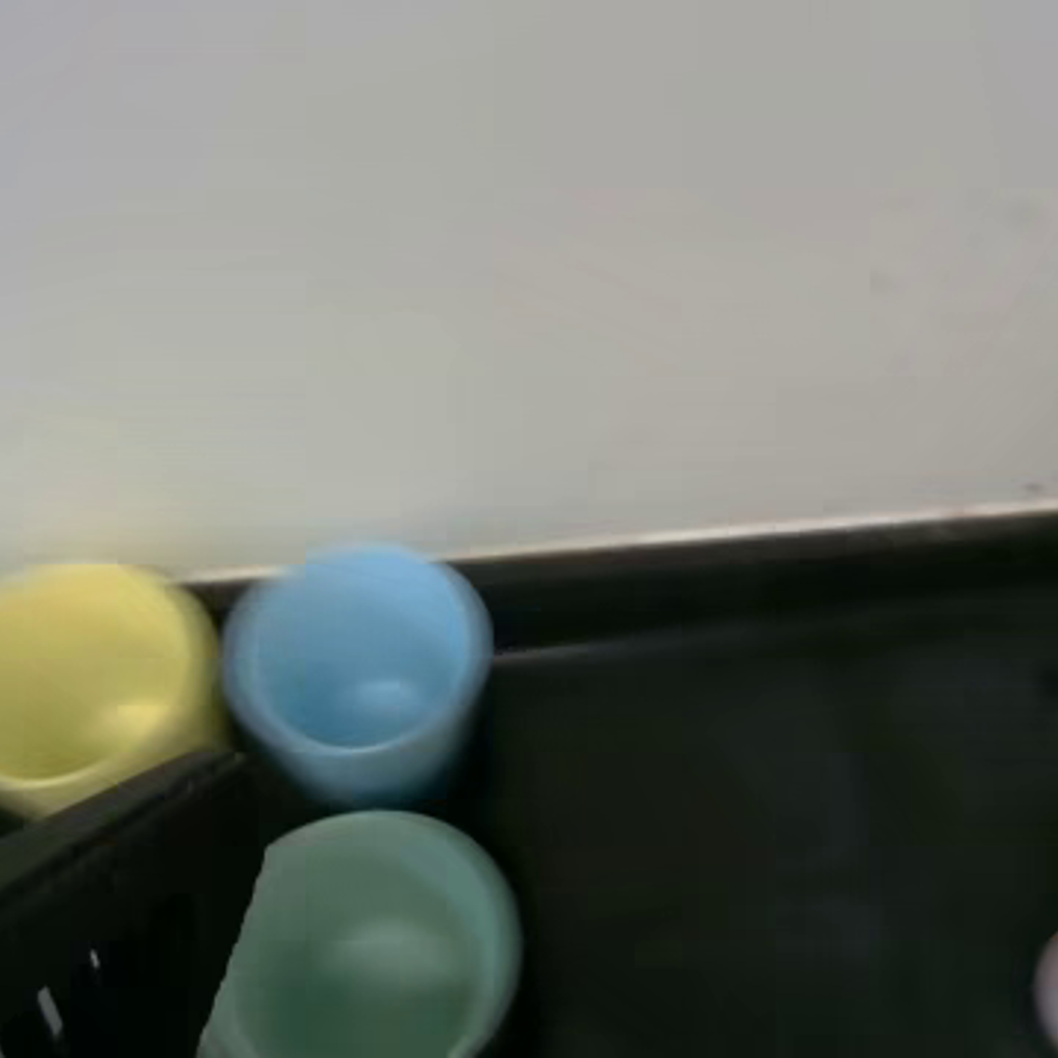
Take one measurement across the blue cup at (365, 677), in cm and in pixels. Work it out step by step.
True size: about 8.0 cm
Edge pixels: (224, 677), (486, 677)
Size in pixels = 486 - 224 = 262 px
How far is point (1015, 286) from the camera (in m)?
0.33
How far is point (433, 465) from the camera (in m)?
0.33
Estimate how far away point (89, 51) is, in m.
0.21
